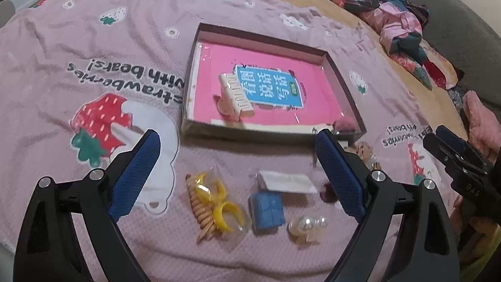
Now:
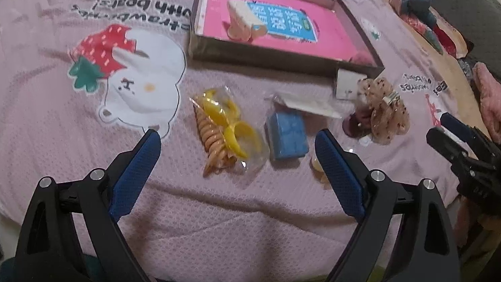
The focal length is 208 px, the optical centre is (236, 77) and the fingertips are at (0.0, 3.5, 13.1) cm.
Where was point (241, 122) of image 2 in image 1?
[228, 203]
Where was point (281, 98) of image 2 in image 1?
[263, 181]
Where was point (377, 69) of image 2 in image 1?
[359, 134]
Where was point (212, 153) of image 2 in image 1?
[203, 229]
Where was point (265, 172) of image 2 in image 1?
[248, 238]
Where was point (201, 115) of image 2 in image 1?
[193, 195]
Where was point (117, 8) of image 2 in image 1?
[112, 73]
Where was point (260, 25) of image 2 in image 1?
[248, 105]
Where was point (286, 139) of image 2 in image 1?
[265, 215]
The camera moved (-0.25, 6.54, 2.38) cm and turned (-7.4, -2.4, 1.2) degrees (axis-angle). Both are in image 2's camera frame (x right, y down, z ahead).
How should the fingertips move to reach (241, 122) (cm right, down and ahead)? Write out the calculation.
Match in image 1: (228, 203)
Lens distortion: too large to triangulate
Estimated depth ~ 17.7 cm
Right of the camera = (x - centre x) * depth / focal length = (241 - 236) * 17.7 / 208 = 0.4 cm
Down from the camera = (y - centre y) * depth / focal length = (122 - 77) * 17.7 / 208 = 3.8 cm
From the fingertips = (right, down, depth) - fingertips = (0.4, 3.8, 17.7) - (0.0, 3.5, 13.1) = (0.4, 0.3, 4.6) cm
If I closed now, would that point be between the fingertips? no
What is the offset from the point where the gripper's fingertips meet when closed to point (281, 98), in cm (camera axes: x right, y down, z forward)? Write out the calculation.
Match in image 1: (263, 181)
Lens distortion: too large to triangulate
Estimated depth ~ 19.8 cm
Right of the camera ~ 4.4 cm
Down from the camera ~ 2.1 cm
From the fingertips = (right, down, depth) - fingertips = (4.4, 2.1, 19.8) - (0.0, 3.5, 13.1) = (4.4, -1.4, 6.7) cm
If I closed now, would that point be between the fingertips? no
